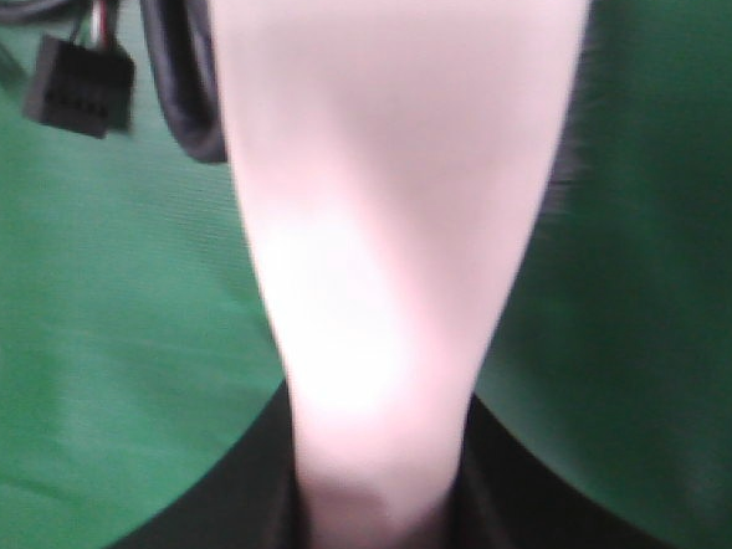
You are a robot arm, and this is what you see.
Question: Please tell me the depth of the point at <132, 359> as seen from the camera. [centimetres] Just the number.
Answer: 15.4

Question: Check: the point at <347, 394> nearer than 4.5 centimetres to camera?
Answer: no

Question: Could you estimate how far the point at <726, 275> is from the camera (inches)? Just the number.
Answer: 5.3

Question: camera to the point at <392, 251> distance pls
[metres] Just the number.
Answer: 0.076

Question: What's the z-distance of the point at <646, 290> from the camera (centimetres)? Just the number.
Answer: 13.7

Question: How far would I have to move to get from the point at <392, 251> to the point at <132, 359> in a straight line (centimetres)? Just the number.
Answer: 10.2

